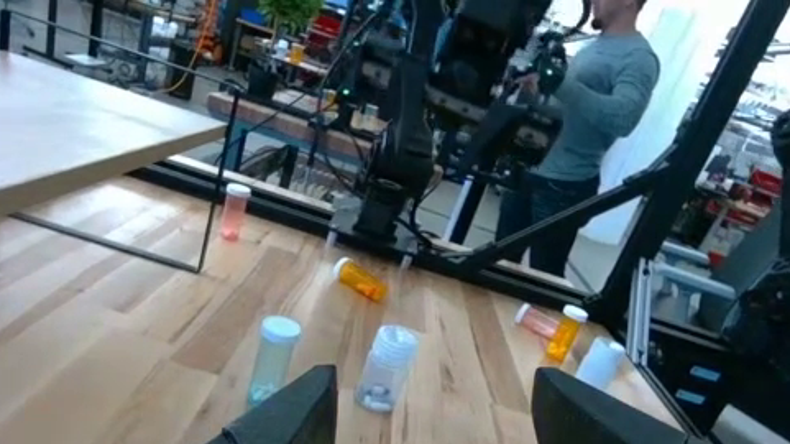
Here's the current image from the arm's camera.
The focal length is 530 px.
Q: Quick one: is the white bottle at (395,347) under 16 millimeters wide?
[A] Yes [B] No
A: B
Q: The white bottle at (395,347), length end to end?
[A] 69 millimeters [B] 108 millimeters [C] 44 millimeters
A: A
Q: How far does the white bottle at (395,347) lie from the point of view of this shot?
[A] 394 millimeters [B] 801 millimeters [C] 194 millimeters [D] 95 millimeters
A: A
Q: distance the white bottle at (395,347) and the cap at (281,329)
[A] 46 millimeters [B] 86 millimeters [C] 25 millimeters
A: B
